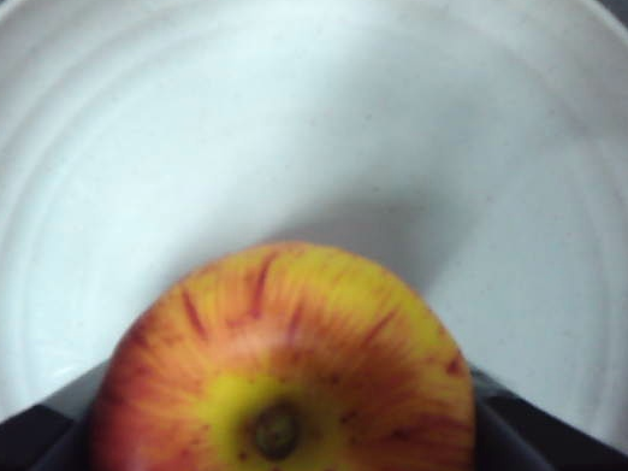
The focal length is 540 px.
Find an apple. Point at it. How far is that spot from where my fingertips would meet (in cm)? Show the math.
Where the fingertips would meet: pixel (284, 354), depth ≈ 13.4 cm
Apple: pixel (290, 369), depth ≈ 9.4 cm
Ahead = object depth − fingertip depth = 9.4 − 13.4 = -4.0 cm
Right of the fingertips ≈ 0.1 cm
Down from the fingertips ≈ -0.5 cm
Distance = √(ahead² + right² + down²) = √((-4.0)² + 0.1² + (-0.5)²) = 4.0 cm
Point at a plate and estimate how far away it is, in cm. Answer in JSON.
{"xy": [448, 122], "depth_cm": 14.5}
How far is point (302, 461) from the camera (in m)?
0.093
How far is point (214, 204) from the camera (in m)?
0.145
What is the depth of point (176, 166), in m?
0.140
